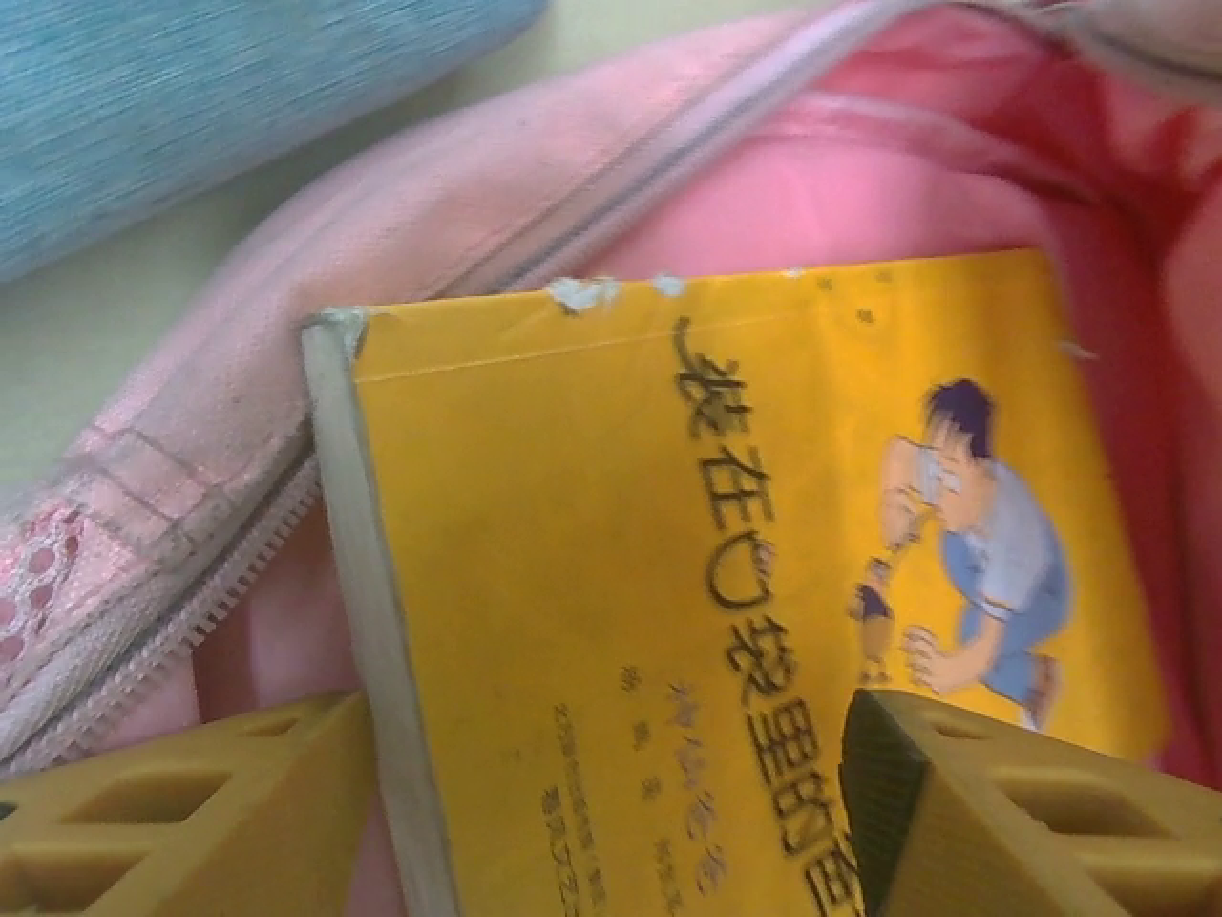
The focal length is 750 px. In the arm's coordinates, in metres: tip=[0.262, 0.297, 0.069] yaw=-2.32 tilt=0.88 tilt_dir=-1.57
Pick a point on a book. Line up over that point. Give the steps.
Book: pixel (726, 574)
Spot straight below the gripper: (610, 724)
Offset right in the picture ≈ 0.020 m
Offset up in the picture ≈ 0.017 m
Picture right, in the arm's axes = (cos(yaw), sin(yaw)) = (cos(-2.32), sin(-2.32)) = (-0.681, -0.732)
Picture up, in the arm's axes = (-sin(yaw), cos(yaw)) = (0.732, -0.681)
Move = offset right · picture right + offset up · picture up = 0.020 · (-0.681, -0.732) + 0.017 · (0.732, -0.681) = (-0.001, -0.026) m
Target = tip + move = (0.262, 0.297) + (-0.001, -0.026) = (0.261, 0.271) m
Distance to move = √((-0.001)² + (-0.026)²) = 0.026 m
Lined up before moving (within 0.02 m)? 0.026 ≥ 0.02, so no
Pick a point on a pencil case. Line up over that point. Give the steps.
Pencil case: pixel (191, 96)
Spot straight below the gripper: (610, 724)
Offset right in the picture ≈ -0.046 m
Offset up in the picture ≈ 0.073 m
Picture right, in the arm's axes = (cos(yaw), sin(yaw)) = (cos(-2.32), sin(-2.32)) = (-0.681, -0.732)
Picture up, in the arm's axes = (-sin(yaw), cos(yaw)) = (0.732, -0.681)
Move = offset right · picture right + offset up · picture up = -0.046 · (-0.681, -0.732) + 0.073 · (0.732, -0.681) = (0.085, -0.016) m
Target = tip + move = (0.262, 0.297) + (0.085, -0.016) = (0.347, 0.281) m
Distance to move = √(0.085² + (-0.016)²) = 0.086 m
Lined up before moving (within 0.02 m)? 0.086 ≥ 0.02, so no
